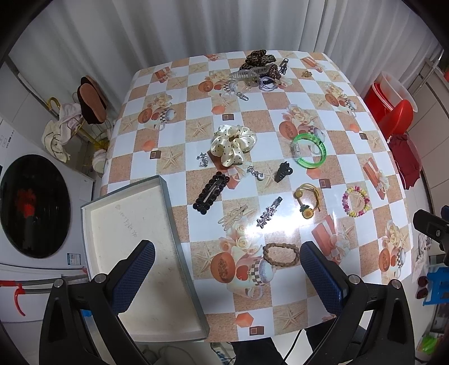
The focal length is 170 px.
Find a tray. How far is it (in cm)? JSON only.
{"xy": [165, 311], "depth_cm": 24.5}
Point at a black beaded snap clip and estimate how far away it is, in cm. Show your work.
Location: (215, 185)
Edge pixels: (197, 210), (223, 174)
Size in the image = √((223 − 197)² + (210 − 174)²) = 44 px
True size ≈ 7.9 cm
Depth = focal length × true size / size in the image = 170 × 7.9 / 44 = 30.5 cm
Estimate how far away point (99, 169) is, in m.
0.784
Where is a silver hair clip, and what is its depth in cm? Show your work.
Location: (267, 214)
Edge pixels: (258, 226), (281, 197)
Size in the image = √((281 − 258)² + (226 − 197)²) = 37 px
True size ≈ 6.5 cm
Depth = focal length × true size / size in the image = 170 × 6.5 / 37 = 29.9 cm
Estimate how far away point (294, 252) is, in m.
0.269
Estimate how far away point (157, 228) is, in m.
0.290
